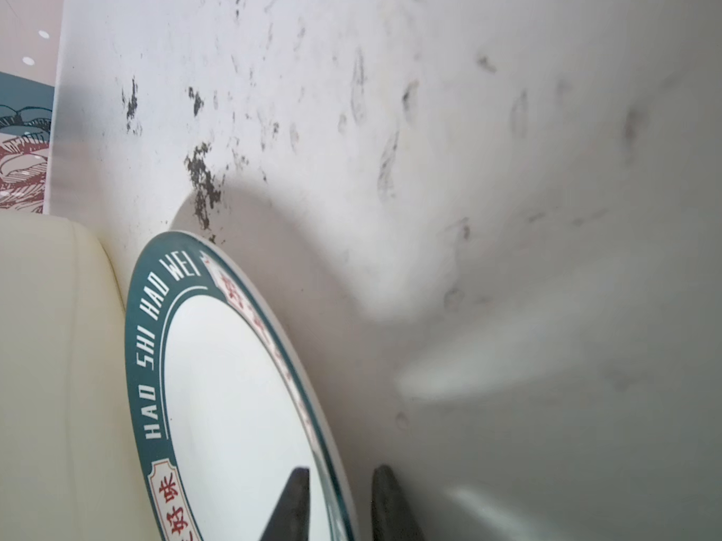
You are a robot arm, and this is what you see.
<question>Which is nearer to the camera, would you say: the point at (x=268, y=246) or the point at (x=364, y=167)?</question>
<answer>the point at (x=364, y=167)</answer>
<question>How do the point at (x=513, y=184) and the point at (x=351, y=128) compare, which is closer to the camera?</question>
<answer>the point at (x=513, y=184)</answer>
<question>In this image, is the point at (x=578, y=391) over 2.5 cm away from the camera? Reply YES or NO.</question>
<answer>YES</answer>
